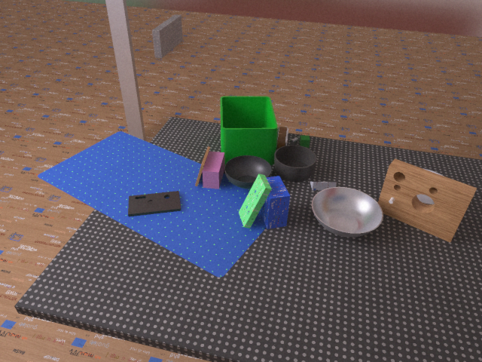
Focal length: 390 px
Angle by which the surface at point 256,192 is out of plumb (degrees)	23°
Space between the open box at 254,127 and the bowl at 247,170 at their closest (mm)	22 mm
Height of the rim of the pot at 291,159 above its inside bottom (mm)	51 mm
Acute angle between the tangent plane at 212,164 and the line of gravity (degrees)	90°
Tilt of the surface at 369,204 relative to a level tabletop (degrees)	61°
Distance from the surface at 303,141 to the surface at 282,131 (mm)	104 mm
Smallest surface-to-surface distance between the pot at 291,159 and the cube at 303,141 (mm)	86 mm
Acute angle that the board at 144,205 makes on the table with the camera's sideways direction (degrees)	11°
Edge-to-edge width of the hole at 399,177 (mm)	29 mm
